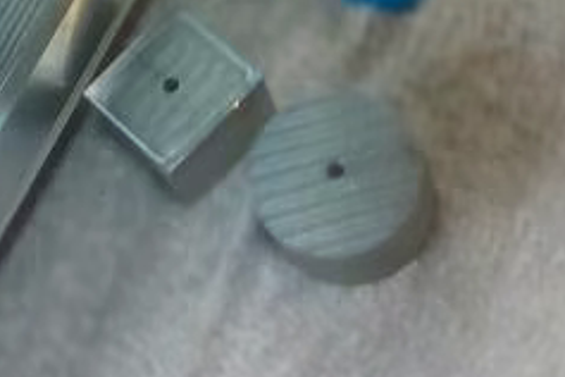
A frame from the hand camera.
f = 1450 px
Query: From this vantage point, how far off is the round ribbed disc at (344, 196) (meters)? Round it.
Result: approximately 0.40 meters
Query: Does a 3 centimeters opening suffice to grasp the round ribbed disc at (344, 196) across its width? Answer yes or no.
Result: no
